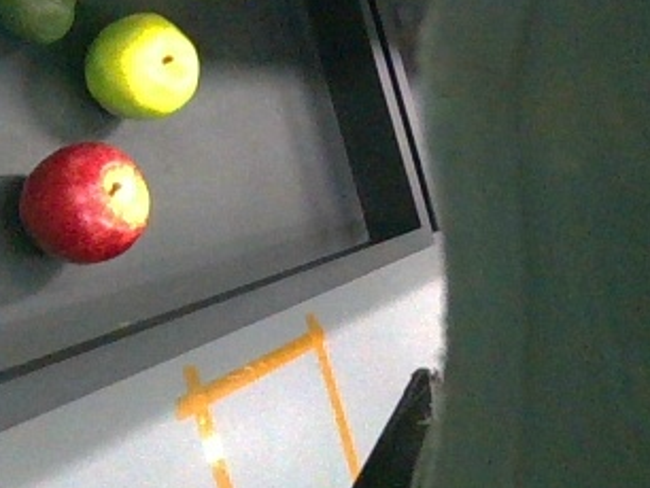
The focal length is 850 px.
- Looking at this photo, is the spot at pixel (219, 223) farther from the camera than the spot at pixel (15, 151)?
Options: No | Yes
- Yes
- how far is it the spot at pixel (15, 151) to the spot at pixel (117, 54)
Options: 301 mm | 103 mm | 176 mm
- 103 mm
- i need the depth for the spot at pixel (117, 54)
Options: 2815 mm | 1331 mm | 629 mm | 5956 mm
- 629 mm
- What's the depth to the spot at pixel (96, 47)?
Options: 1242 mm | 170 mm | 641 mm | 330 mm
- 641 mm
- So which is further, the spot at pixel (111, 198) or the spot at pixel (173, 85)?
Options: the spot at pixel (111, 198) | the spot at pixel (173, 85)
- the spot at pixel (173, 85)
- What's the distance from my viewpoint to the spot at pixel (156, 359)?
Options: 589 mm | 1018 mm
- 589 mm
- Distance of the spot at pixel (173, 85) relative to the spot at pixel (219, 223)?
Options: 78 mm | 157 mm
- 157 mm
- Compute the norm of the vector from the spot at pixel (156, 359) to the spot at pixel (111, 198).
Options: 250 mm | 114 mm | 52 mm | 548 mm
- 114 mm
